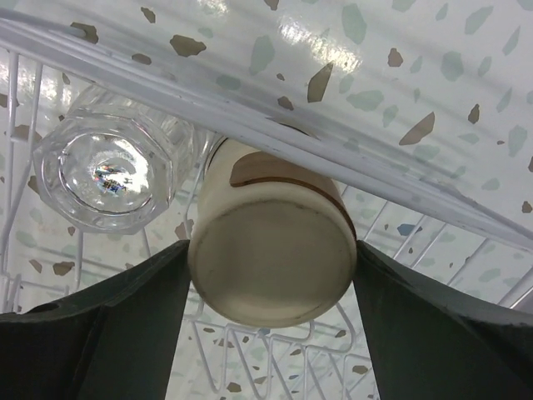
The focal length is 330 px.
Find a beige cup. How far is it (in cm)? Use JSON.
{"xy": [272, 246], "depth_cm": 12.4}
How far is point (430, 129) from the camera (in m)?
0.215
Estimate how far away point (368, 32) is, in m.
0.184
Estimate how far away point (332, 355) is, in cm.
33.1
